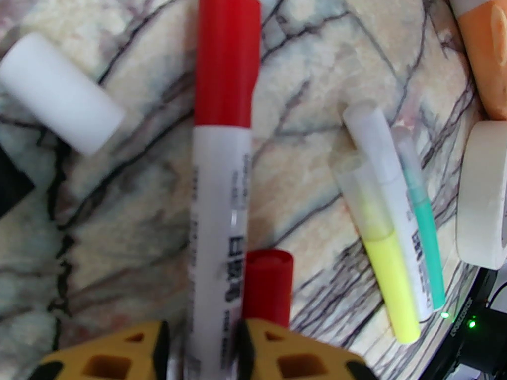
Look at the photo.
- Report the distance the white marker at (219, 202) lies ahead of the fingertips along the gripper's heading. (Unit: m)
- 0.008 meters
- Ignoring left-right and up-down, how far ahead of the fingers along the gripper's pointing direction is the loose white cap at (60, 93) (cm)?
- 0.7 centimeters
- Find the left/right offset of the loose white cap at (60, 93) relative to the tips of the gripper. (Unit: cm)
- 2.6 centimeters left
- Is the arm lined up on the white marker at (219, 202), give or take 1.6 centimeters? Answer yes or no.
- no
